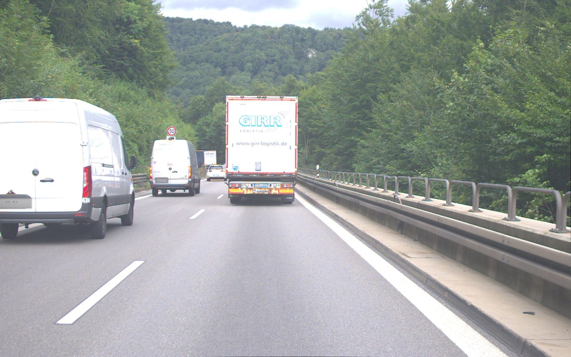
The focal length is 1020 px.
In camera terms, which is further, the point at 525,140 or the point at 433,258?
the point at 525,140

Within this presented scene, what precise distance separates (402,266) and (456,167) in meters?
30.7

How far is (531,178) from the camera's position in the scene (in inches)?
1101

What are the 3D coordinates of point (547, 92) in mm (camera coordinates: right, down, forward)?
(7147, -2215, 27578)

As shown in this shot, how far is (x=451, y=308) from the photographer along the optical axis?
10.9 meters

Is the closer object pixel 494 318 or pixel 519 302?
pixel 494 318

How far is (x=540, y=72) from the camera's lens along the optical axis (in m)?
31.0

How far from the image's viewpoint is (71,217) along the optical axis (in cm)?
1714

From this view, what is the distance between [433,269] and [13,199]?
24.5 feet

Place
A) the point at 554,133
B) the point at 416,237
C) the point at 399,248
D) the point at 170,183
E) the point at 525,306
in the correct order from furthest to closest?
1. the point at 170,183
2. the point at 554,133
3. the point at 416,237
4. the point at 399,248
5. the point at 525,306

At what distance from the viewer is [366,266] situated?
15.3 metres

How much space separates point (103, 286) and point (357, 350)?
4942 millimetres

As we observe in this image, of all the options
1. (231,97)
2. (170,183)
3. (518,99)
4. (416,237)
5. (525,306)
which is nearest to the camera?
(525,306)

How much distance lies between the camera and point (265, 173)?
1395 inches

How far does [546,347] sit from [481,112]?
27.1 meters

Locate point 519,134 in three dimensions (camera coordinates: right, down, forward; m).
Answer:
(7.32, -1.24, 31.57)

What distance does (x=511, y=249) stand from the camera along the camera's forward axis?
36.8ft

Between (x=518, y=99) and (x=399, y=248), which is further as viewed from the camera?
(x=518, y=99)

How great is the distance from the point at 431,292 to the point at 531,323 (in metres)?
3.26

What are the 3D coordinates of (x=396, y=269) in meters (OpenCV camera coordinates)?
(1.63, 1.36, 14.68)

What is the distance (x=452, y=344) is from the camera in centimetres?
859

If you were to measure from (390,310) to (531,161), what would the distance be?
20.0 metres

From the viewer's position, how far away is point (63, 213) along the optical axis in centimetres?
1717
